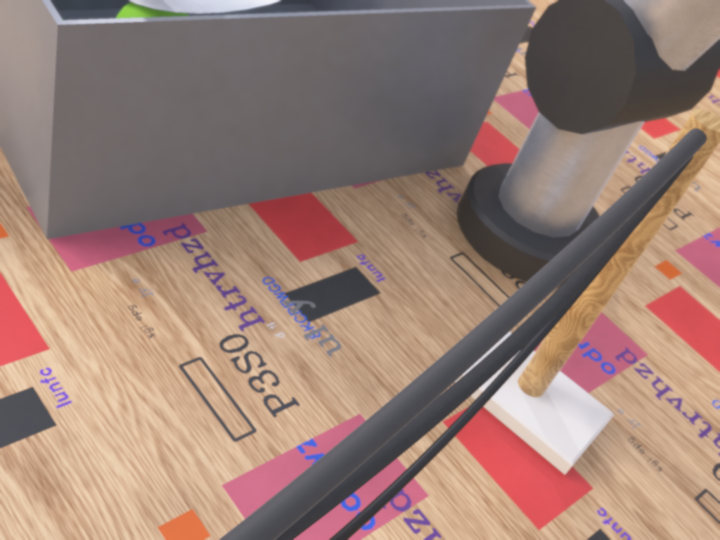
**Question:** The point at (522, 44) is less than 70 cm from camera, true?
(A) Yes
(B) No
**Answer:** (B)

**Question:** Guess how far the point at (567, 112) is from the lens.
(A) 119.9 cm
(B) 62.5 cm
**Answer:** (B)

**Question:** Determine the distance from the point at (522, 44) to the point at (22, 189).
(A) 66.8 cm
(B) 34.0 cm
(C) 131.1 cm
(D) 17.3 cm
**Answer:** (A)

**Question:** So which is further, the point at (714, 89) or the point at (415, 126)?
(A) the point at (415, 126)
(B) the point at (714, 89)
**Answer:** (B)

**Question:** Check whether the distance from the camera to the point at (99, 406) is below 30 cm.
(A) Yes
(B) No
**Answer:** (B)

